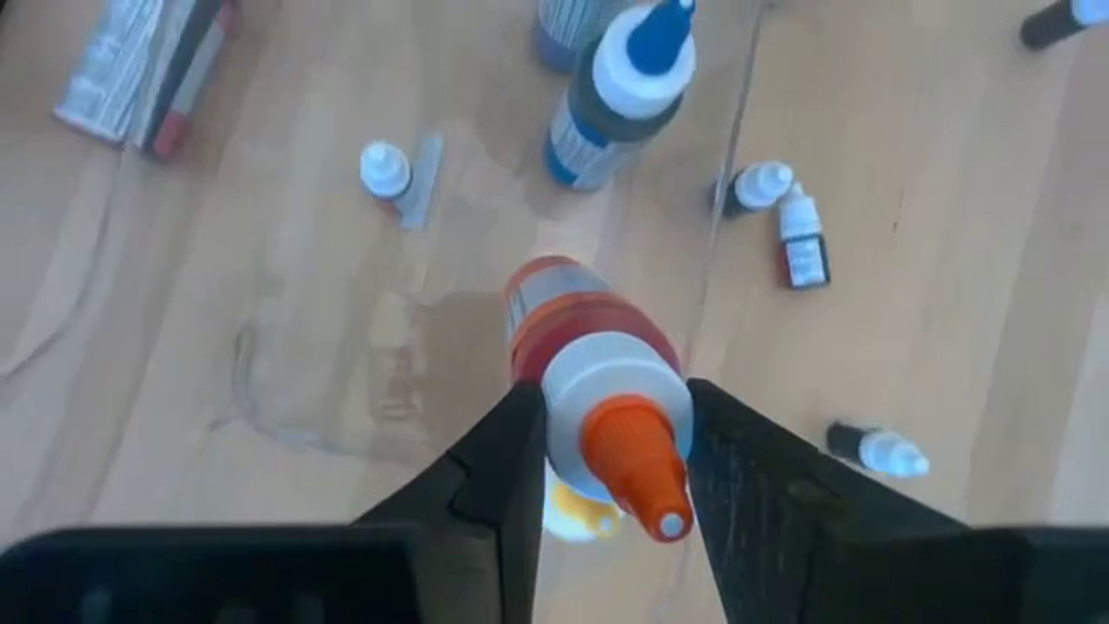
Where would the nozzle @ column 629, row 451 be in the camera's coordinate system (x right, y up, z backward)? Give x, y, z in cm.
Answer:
(1.1, -2.1, -8.3)
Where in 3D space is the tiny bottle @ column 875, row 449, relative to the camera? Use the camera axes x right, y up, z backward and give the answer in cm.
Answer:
(13.7, -5.9, -23.8)
